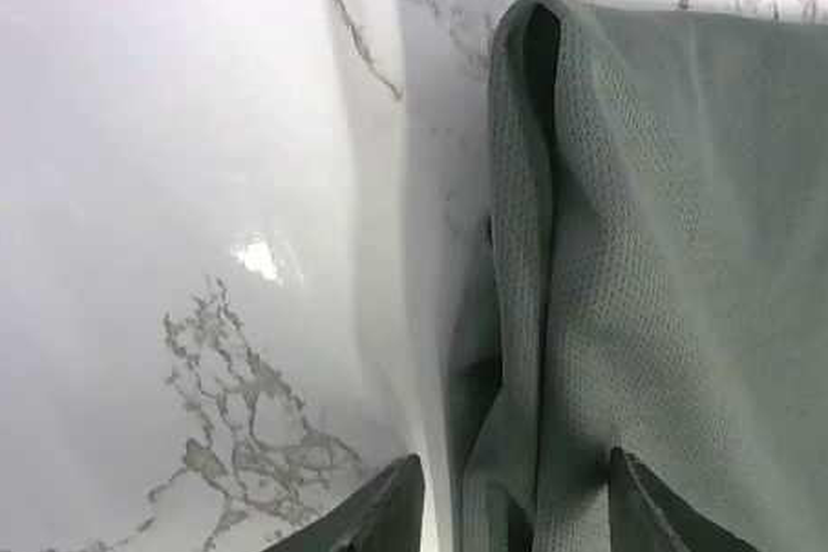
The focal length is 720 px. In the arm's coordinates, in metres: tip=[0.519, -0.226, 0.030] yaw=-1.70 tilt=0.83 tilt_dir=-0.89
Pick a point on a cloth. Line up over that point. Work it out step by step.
Cloth: at (750, 265)
Where the gripper would land: (510, 469)
Error right in the image: about 0.067 m
Error up in the image: about 0.036 m
Image right, in the arm's axes = (cos(yaw), sin(yaw)) = (cos(-1.70), sin(-1.70)) = (-0.129, -0.992)
Image up, in the arm's axes = (-sin(yaw), cos(yaw)) = (0.992, -0.129)
Move = error right * image right + error up * image up = 0.067 * (-0.129, -0.992) + 0.036 * (0.992, -0.129) = (0.027, -0.071) m
Target = tip + move = (0.519, -0.226) + (0.027, -0.071) = (0.546, -0.297) m
Distance to move = sqrt(0.027^2 + (-0.071)^2) = 0.076 m
Already lined up (within 0.02 m)? 0.076 >= 0.02, so no
